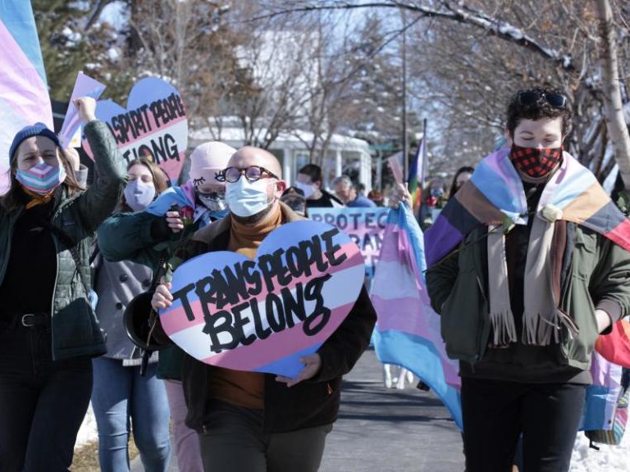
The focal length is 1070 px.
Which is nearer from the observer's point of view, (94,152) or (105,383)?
(94,152)

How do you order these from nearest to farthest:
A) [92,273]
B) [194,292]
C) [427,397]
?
[194,292] < [92,273] < [427,397]

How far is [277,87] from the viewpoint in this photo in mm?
29937

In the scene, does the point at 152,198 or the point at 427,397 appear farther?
the point at 427,397

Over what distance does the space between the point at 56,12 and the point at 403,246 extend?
2439cm

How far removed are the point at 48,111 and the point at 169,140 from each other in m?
2.56

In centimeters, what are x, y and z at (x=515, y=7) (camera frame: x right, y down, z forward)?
(290, -330, 1556)

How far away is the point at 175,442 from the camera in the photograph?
196 inches

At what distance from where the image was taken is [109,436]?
17.5 feet

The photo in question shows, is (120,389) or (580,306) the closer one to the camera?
(580,306)

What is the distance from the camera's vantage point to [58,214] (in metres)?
4.57

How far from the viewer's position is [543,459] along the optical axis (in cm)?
406

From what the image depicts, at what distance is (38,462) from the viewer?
169 inches

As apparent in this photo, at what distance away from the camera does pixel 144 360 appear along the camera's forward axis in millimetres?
4497

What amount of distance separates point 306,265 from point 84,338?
1123mm

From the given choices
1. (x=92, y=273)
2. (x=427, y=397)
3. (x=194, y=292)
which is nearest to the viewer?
(x=194, y=292)

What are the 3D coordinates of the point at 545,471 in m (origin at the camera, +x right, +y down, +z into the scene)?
(0.87, 0.89, 4.06)

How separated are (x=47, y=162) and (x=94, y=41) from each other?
29.8 meters

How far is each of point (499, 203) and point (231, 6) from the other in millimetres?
21439

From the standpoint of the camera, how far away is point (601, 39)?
30.4 ft

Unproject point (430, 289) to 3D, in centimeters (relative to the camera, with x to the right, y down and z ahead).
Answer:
(47, 22, 438)

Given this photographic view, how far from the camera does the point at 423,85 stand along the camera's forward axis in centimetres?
3224

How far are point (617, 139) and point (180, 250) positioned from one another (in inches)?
242
